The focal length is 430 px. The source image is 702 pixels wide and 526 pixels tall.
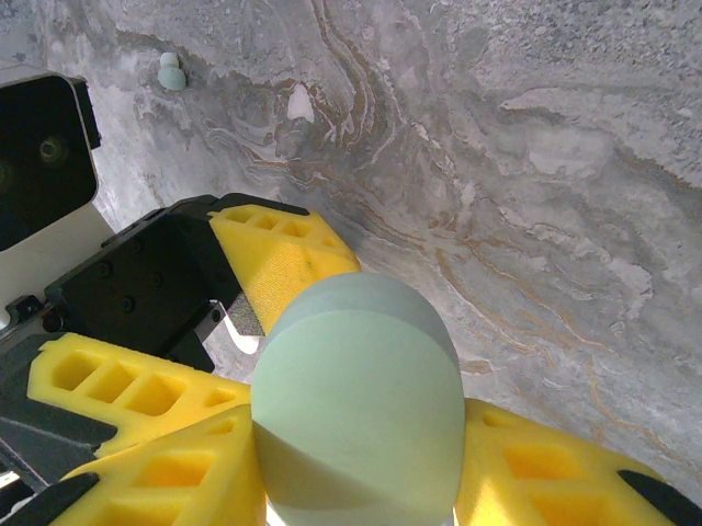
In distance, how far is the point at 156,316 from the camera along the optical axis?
165mm

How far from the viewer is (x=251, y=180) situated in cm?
26.3

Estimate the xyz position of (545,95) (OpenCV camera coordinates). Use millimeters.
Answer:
(62, -54, 136)

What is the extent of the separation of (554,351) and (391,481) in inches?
3.90

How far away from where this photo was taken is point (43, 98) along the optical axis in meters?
0.122

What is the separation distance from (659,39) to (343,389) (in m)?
0.123

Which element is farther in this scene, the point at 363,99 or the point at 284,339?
the point at 363,99

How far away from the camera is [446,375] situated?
73 millimetres

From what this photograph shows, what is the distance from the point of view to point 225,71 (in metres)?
0.258

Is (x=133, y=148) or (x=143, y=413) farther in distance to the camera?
(x=133, y=148)

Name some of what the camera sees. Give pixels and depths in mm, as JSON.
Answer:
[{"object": "tiny pale earbud", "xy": [170, 71], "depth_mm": 285}, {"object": "pale green oval charging case", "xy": [357, 406], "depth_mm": 74}]

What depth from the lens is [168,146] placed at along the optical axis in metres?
0.335

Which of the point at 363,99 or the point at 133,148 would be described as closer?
the point at 363,99

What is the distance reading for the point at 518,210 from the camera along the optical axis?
15.0 centimetres

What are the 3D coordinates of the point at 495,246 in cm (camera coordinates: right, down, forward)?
(5.3, -0.7, 15.9)

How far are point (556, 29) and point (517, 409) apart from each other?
13.4 cm

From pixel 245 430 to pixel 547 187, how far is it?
0.119 metres

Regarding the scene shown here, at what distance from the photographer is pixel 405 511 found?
0.258ft
